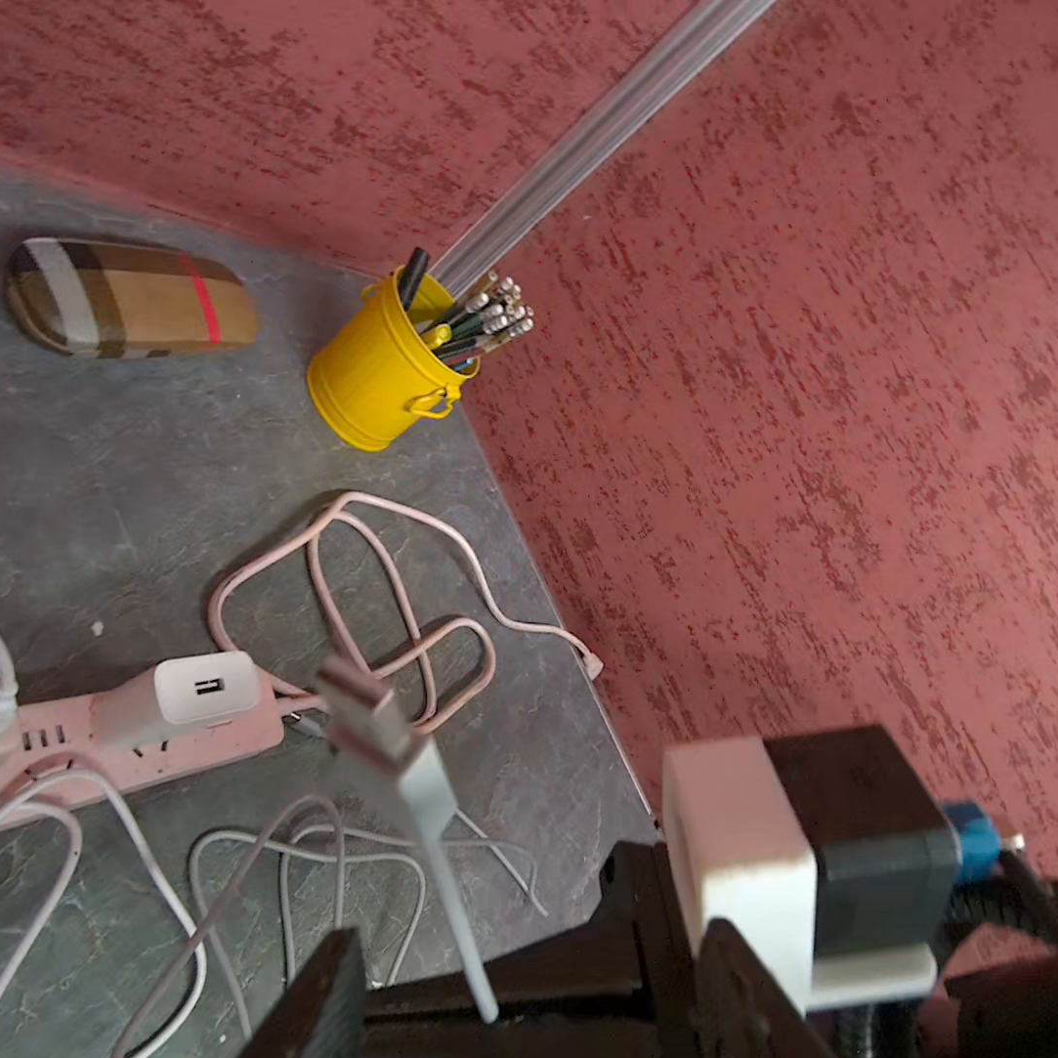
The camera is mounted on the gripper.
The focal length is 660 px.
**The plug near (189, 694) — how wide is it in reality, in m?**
~0.030 meters

